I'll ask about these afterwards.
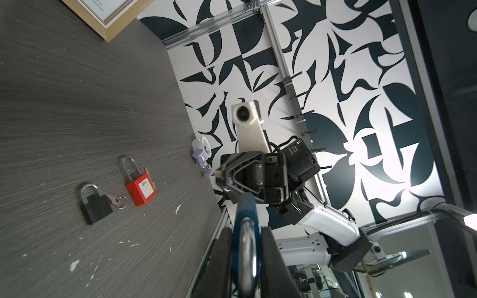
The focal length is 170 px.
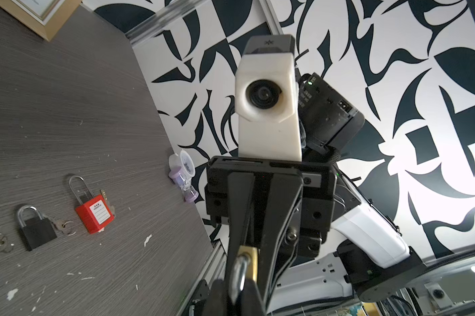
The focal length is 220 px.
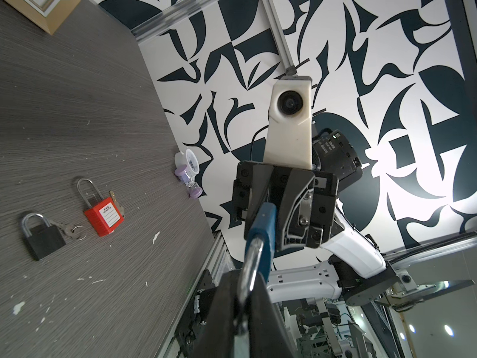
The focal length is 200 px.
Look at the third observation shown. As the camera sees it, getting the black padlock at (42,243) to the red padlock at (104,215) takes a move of 20 mm to the right, 14 mm up and 77 mm forward.
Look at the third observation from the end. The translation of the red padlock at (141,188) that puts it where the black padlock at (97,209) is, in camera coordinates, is 16 mm to the left, 7 mm down and 76 mm back.
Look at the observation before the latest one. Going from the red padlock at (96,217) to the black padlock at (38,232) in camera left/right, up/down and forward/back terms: 27 mm to the left, 2 mm down and 74 mm back.
